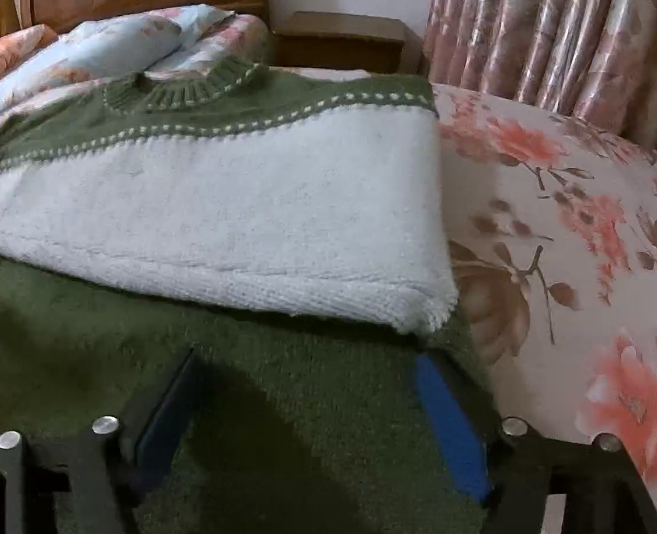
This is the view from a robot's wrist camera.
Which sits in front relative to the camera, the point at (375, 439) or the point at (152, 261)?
the point at (375, 439)
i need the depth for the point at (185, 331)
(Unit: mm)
about 127 mm
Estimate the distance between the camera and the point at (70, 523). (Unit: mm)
about 71 mm
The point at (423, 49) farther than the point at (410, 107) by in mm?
about 968 mm
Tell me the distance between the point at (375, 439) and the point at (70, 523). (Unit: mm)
about 109 mm
